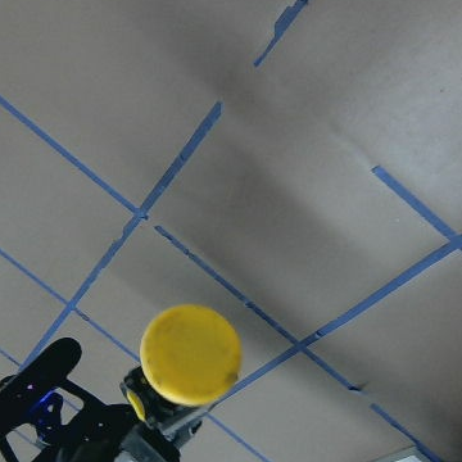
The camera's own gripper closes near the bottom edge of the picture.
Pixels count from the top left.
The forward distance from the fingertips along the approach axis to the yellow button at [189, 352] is 25.3 centimetres.
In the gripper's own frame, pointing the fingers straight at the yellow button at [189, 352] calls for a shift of 5.4 centimetres left and 5.1 centimetres down.
